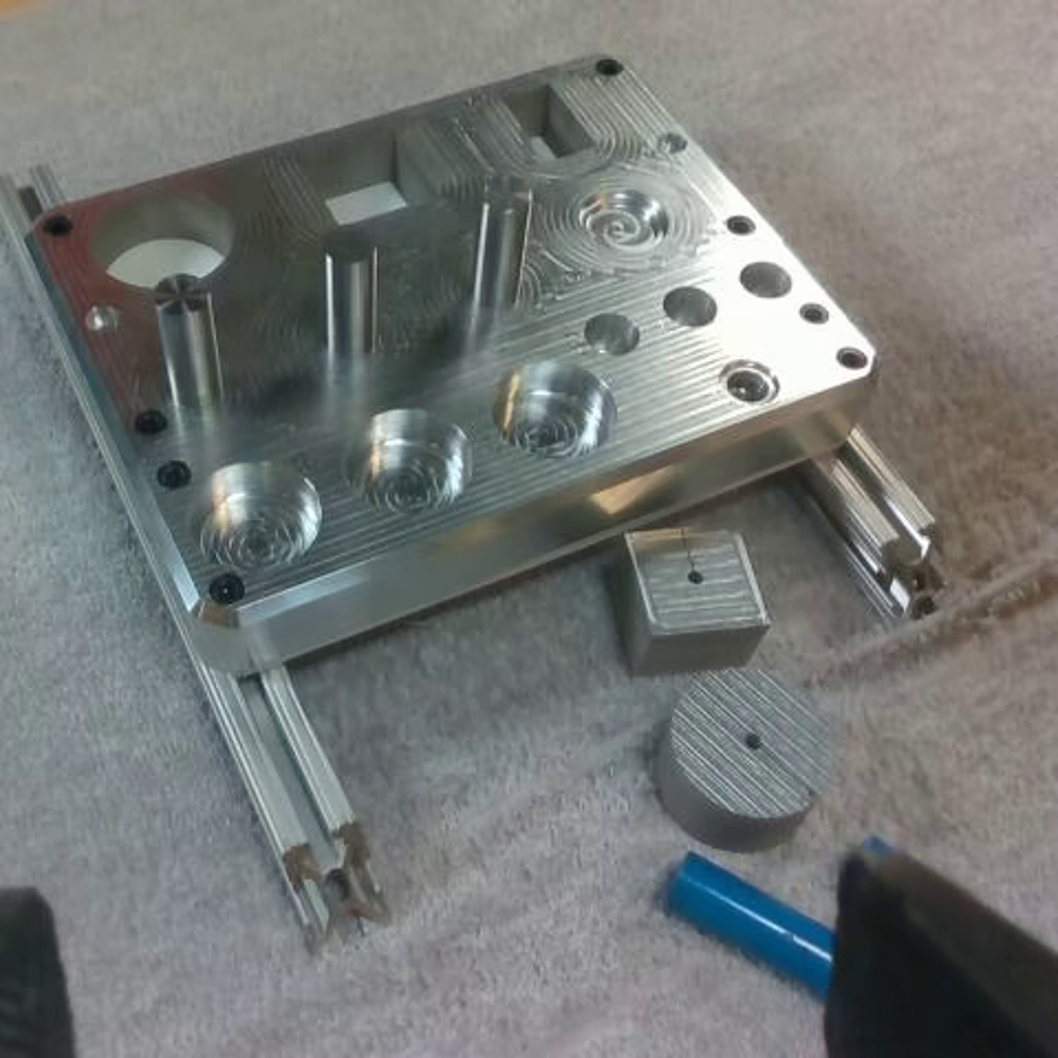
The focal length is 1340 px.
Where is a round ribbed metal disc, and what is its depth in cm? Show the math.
Pixel: (746, 748)
Opposite edges: (694, 834), (788, 687)
Size in pixels = √((788 − 694)² + (834 − 687)²) = 174 px
Actual size ≈ 5.1 cm
Depth = focal length × actual size / size in pixels = 1340 × 5.1 / 174 = 39.3 cm
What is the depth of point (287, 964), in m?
0.377
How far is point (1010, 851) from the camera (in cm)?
40.3
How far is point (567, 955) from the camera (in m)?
0.381
